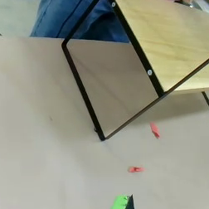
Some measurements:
How far from the spot at pixel column 70, row 99 is the spot at pixel column 19, row 196 (mm)? Format: JSON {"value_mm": 222}
How far does the spot at pixel column 41, row 48 sit from the spot at pixel column 156, row 182 (mm)? Format: JSON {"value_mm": 341}
Give the depth of the spot at pixel column 41, row 48 relative to the camera. Give it in mm. Format: JSON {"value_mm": 582}
